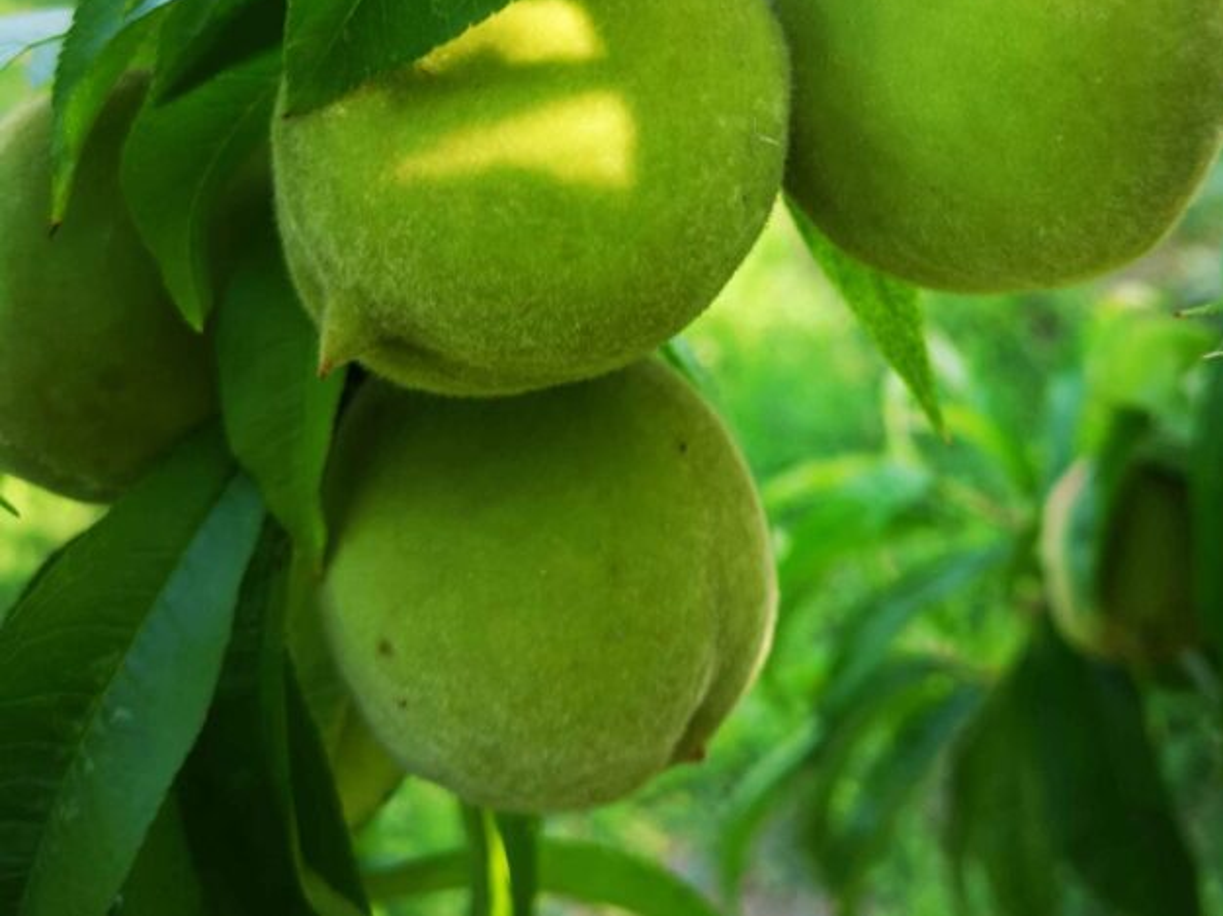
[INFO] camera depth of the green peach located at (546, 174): 28.0 cm.
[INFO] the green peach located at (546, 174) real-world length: 5.6 cm.
